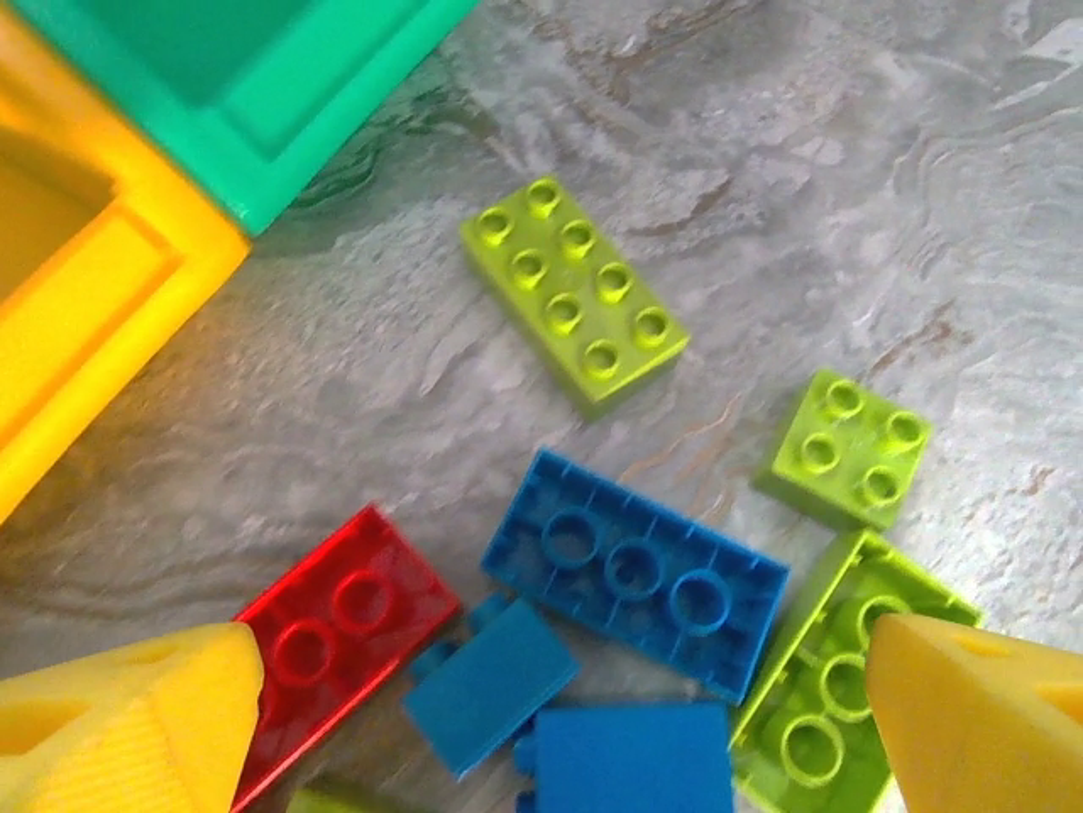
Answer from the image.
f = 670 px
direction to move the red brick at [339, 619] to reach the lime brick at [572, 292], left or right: right
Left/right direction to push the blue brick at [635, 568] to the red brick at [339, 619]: left.
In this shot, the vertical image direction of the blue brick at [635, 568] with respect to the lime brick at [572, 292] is down.
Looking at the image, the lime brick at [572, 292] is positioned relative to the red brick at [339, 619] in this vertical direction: up.
